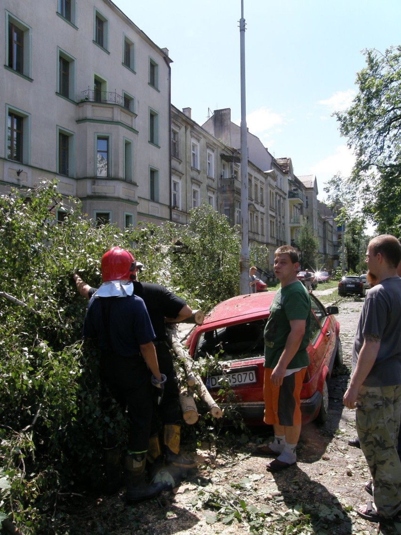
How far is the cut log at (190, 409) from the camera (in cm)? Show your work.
Edge pixels: (184, 390), (192, 424)
Real span ≈ 31.3 cm
Apparent span = √((192 − 184)² + (424 − 390)²) = 35 px
Focal length ≈ 450 px
Distance from the camera = focal length × real span ÷ apparent span = 450 × 31.3 ÷ 35 = 402.4 cm
